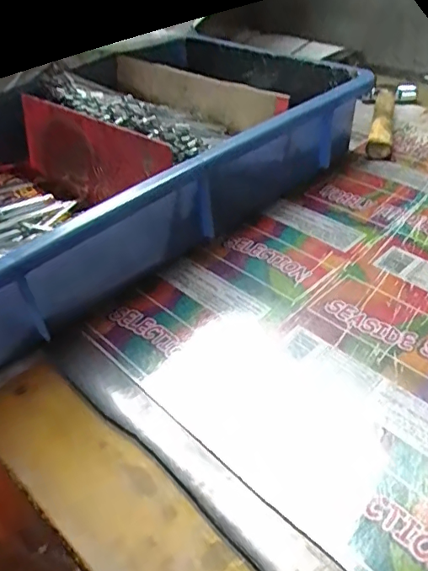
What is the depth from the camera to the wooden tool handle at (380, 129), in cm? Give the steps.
Opposite edges: (382, 89), (378, 160)
Real size across the view ≈ 7.6 cm
Apparent size = √((382 - 378)² + (160 - 89)²) = 71 px
Focal length ≈ 510 px
Depth = focal length × real size / apparent size = 510 × 7.6 / 71 = 54.6 cm
